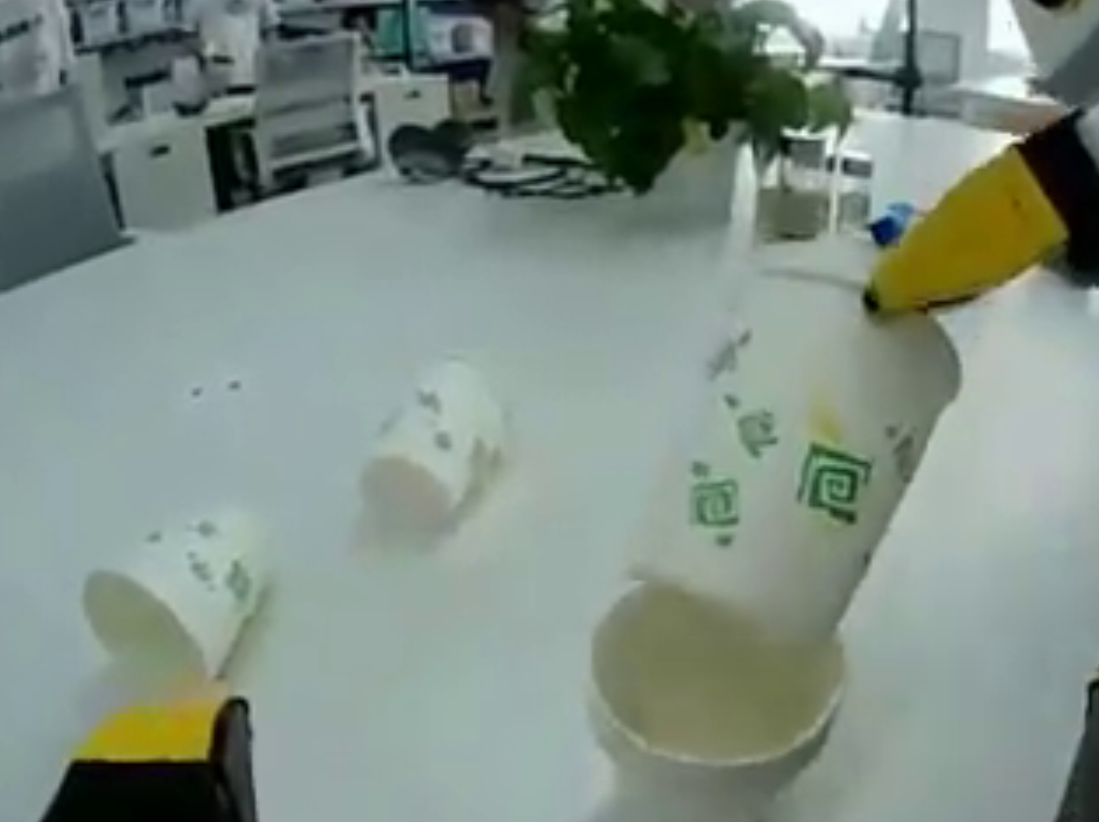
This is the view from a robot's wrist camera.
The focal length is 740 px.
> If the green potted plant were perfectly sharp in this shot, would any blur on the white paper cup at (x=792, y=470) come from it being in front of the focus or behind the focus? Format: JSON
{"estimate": "in front of the focus"}
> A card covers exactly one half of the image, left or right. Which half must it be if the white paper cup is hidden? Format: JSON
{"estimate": "right"}
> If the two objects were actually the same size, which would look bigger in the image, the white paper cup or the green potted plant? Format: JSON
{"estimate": "the white paper cup"}
